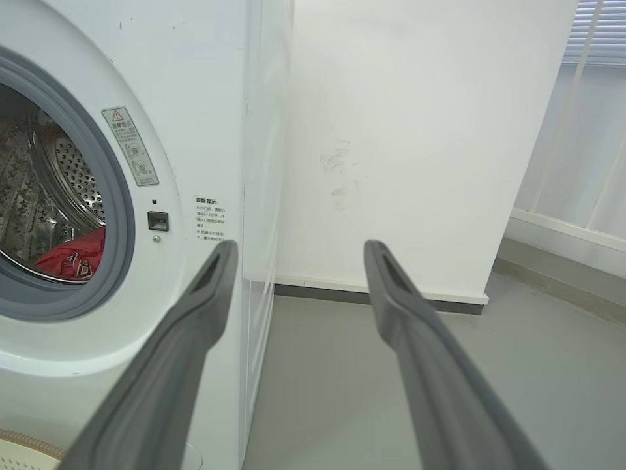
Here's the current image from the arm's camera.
pixel (413, 166) depth value:
0.933 m
viewer distance to pixel (364, 320):
1.016 m
depth reading for pixel (548, 179):
1.431 m
pixel (301, 307) rearward offset from pixel (22, 228):
0.428 m
camera depth of pixel (518, 167):
0.919 m
real distance pixel (22, 228) to pixel (378, 129):
0.876 m
pixel (378, 129) camera distance:
0.901 m
